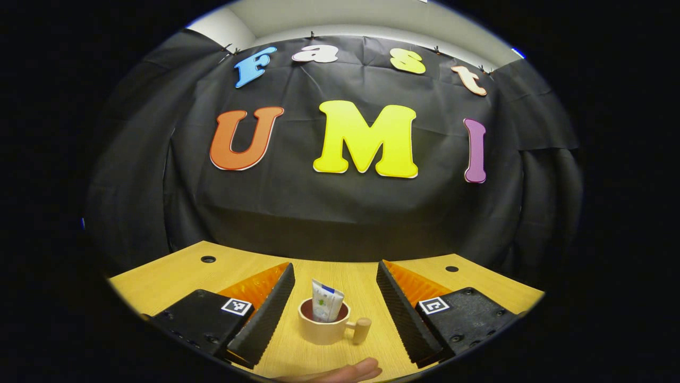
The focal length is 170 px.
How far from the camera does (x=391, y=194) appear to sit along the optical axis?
500mm

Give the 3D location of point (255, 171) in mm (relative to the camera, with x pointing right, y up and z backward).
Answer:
(-258, 86, -486)

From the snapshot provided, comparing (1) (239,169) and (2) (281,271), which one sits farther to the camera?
(1) (239,169)

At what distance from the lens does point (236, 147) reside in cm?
48.7

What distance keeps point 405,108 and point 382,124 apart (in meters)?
0.141

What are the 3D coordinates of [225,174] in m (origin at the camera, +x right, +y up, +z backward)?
(-0.378, 0.080, -0.478)

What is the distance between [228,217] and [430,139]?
2.502 ft

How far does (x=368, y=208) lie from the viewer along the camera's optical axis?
495mm

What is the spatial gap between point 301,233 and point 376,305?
0.312 m

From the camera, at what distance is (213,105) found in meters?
0.482

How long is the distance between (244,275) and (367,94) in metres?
0.757

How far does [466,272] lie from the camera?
1.213 feet

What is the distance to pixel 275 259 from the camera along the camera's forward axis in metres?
0.466

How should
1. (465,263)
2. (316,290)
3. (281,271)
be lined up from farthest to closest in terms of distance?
(465,263)
(316,290)
(281,271)

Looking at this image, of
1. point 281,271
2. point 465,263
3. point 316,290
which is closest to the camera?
point 281,271

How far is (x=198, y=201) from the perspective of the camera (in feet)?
1.540

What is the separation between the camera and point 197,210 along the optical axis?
18.58 inches

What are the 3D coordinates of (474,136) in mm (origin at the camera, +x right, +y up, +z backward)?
(574, 283, -501)

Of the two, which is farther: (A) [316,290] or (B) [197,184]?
(B) [197,184]

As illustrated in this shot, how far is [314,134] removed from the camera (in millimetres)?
504

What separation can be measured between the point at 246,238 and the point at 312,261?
230 millimetres

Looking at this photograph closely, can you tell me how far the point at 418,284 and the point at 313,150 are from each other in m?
0.483
